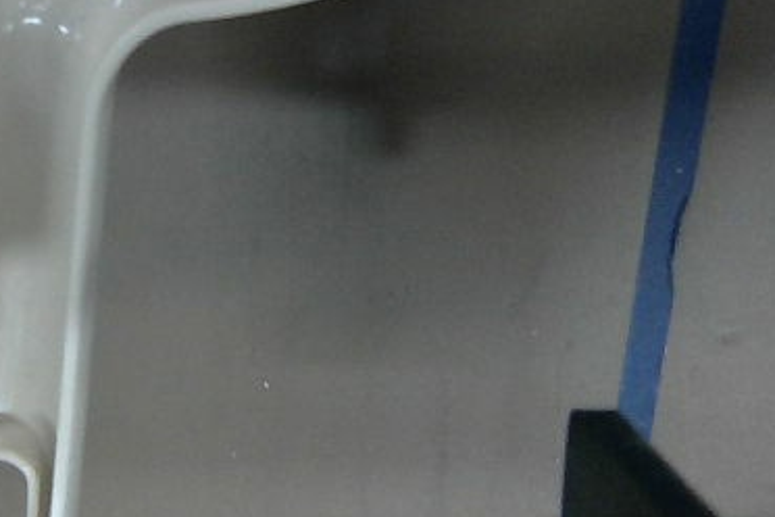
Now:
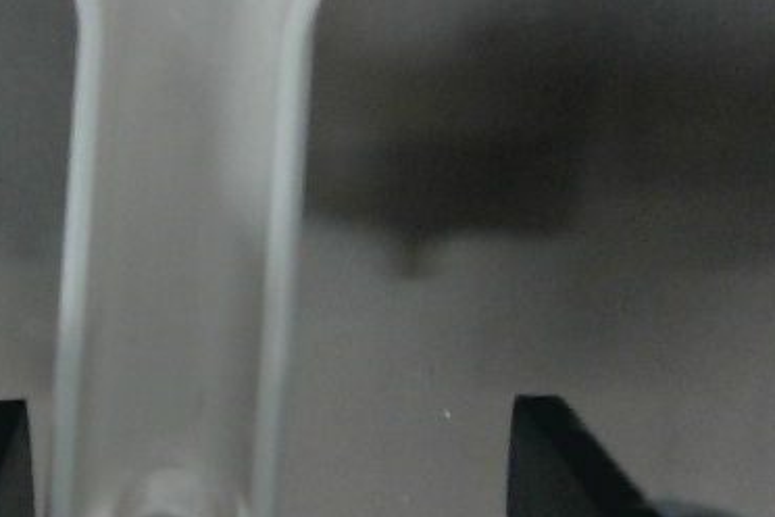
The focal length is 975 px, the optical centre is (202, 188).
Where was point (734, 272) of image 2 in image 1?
[490, 272]
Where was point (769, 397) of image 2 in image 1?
[521, 373]
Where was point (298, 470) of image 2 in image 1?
[146, 429]
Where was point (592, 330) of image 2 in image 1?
[380, 317]
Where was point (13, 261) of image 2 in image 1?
out of view
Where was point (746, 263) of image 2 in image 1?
[499, 266]
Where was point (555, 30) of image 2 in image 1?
[345, 77]
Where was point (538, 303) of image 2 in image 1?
[337, 295]
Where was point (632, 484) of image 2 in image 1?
on the gripper
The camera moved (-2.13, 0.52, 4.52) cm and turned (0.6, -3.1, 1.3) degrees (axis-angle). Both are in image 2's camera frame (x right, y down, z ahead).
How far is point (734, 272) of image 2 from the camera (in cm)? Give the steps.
In image 1: (490, 272)
Lens distortion: small
With the camera's turn undone = (490, 272) rotated by (-0.6, 3.1, -1.3) degrees = (551, 277)
Parallax in x = 551 - 734 = -183 px
Pixels from centre = 551 - 202 = 349 px
Depth = (focal length * move right - pixels from centre * move ahead) / parallax = (975 * (-2.13) - 349 * 4.52) / (-183) = (-2076.75 - 1577.48) / (-183) = -3654.23 / (-183) = 20.0 cm
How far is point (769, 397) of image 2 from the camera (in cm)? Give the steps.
In image 1: (521, 373)
Lens distortion: small
With the camera's turn undone = (521, 373) rotated by (-0.6, 3.1, -1.3) degrees = (586, 379)
Parallax in x = 586 - 769 = -183 px
Pixels from centre = 586 - 202 = 384 px
Depth = (focal length * move right - pixels from centre * move ahead) / parallax = (975 * (-2.13) - 384 * 4.52) / (-183) = (-2076.75 - 1735.68) / (-183) = -3812.43 / (-183) = 20.8 cm
